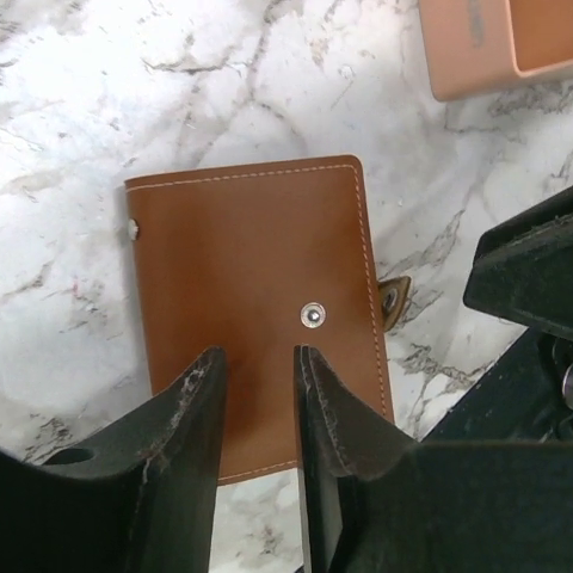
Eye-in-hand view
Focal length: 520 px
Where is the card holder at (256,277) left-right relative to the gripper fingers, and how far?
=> 0.1 inches to the left
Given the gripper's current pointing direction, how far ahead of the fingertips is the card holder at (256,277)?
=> 1.2 inches
